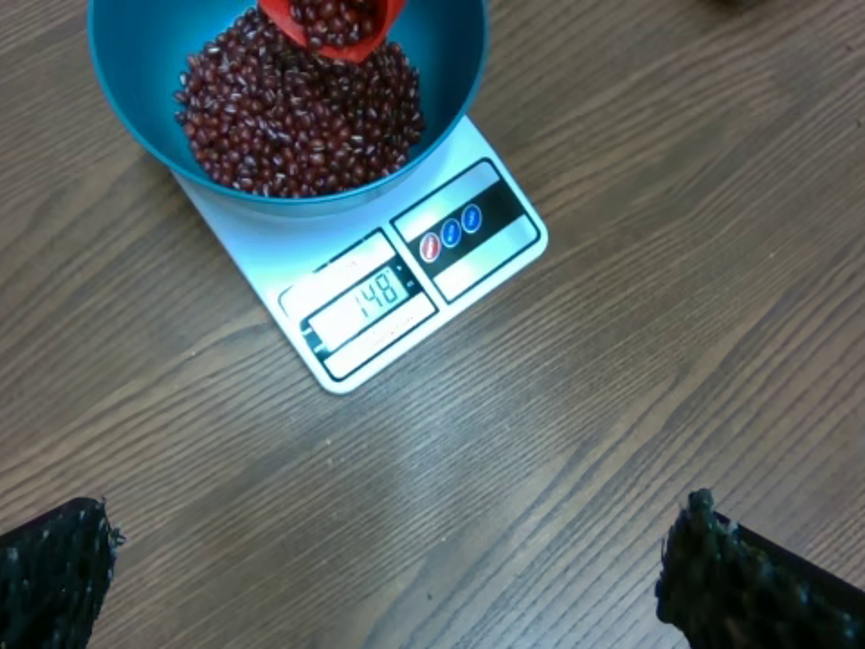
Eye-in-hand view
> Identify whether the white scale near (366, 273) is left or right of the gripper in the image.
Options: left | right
left
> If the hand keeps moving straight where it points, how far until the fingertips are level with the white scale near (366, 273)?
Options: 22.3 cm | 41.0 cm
22.3 cm
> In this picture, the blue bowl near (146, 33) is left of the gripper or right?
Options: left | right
left
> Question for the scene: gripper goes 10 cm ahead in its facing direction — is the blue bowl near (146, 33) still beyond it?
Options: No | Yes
Yes
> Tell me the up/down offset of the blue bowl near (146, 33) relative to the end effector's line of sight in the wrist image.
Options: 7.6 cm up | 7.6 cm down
7.6 cm up
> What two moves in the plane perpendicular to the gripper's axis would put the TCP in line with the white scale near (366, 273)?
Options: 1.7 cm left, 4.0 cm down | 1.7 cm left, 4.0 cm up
1.7 cm left, 4.0 cm down
